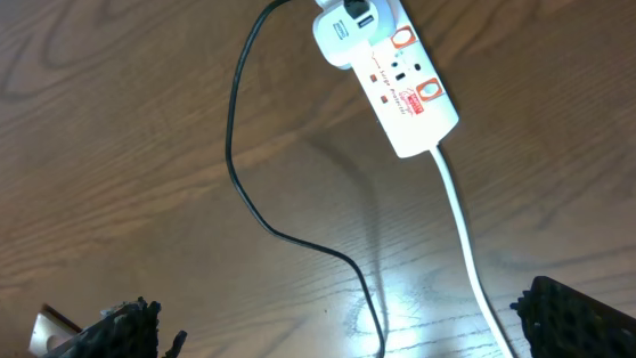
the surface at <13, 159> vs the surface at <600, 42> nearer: surface at <600, 42>
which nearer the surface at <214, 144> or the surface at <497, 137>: surface at <497, 137>
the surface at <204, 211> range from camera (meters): 0.445
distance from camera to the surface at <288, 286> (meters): 0.427
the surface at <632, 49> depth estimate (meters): 0.315
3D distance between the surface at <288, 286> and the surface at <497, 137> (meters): 0.275
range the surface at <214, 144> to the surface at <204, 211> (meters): 0.082
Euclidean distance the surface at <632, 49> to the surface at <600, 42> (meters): 0.026
